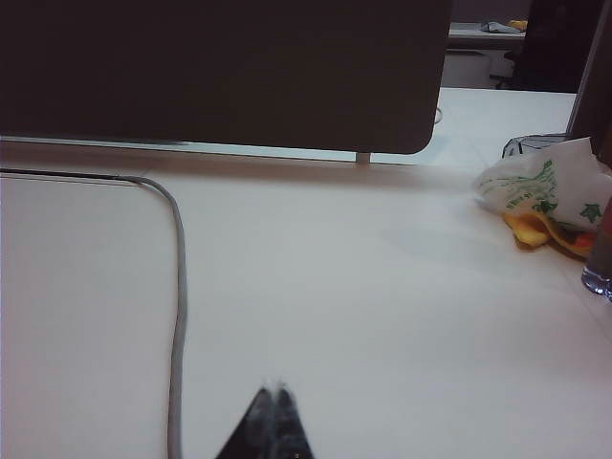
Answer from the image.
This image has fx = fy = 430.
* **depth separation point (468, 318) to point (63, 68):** 0.31 m
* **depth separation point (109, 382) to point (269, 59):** 0.32 m
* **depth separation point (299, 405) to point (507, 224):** 0.24 m
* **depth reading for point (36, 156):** 0.71 m
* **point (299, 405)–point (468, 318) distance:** 0.17 m
